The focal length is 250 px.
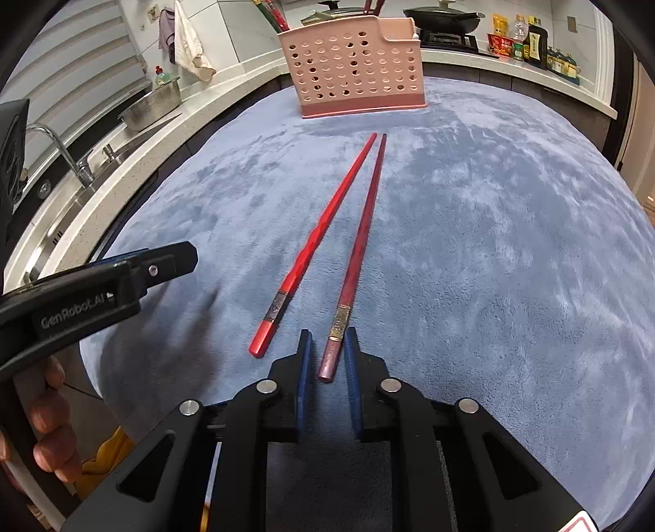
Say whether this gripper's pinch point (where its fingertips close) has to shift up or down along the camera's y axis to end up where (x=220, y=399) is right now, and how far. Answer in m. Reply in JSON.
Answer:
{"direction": "down", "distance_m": 0.032}

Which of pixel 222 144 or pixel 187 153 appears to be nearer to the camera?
pixel 222 144

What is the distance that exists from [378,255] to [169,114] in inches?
33.81

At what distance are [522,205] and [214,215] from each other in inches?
10.36

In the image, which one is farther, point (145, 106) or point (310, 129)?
point (145, 106)

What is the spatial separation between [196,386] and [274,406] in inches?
3.40

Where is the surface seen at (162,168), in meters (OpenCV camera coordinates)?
(-0.310, -0.199, 0.367)

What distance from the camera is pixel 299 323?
0.136 m

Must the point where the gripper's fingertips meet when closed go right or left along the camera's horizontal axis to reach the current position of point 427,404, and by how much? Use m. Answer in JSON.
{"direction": "right", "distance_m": 0.029}

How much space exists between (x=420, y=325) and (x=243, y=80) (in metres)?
0.783

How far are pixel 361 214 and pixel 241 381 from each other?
0.434ft

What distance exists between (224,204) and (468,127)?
0.909 ft

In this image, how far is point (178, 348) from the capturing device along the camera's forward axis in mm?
143

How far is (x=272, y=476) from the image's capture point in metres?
0.091

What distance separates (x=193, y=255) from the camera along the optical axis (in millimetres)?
131

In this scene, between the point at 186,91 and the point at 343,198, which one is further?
the point at 186,91

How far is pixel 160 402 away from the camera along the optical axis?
12.1 centimetres

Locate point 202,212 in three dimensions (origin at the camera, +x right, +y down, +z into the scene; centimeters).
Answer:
(-12.5, -6.2, 22.3)

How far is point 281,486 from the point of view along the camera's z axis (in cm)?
8.7

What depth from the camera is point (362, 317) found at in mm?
131

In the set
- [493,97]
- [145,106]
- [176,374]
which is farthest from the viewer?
[145,106]

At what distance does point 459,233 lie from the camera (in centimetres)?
14.7

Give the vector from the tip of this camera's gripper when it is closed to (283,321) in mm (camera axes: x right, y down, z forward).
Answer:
(-27, -11, 10)

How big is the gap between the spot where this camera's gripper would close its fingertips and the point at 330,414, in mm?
37

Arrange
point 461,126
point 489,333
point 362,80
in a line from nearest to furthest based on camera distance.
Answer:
point 489,333 < point 461,126 < point 362,80

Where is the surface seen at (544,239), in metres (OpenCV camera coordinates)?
(0.148, -0.025, 0.127)

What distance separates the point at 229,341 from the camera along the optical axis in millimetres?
139
